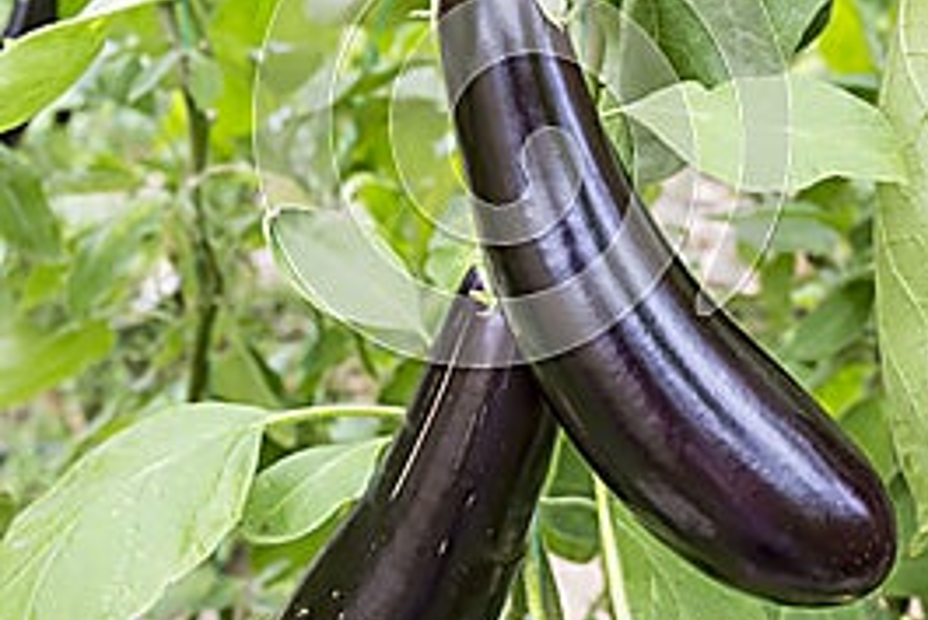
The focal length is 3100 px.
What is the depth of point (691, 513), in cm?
79.3
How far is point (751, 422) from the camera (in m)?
0.791
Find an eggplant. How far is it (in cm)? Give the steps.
Pixel: (642, 327)
Edges: (439, 5), (824, 600)
Apparent size = sqrt((824 - 439)**2 + (600 - 5)**2) = 709 px
True size ~ 18.3 cm
Distance from the camera = focal length * true size / apparent size = 3100 * 18.3 / 709 = 80.0 cm
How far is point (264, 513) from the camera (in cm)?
106.9
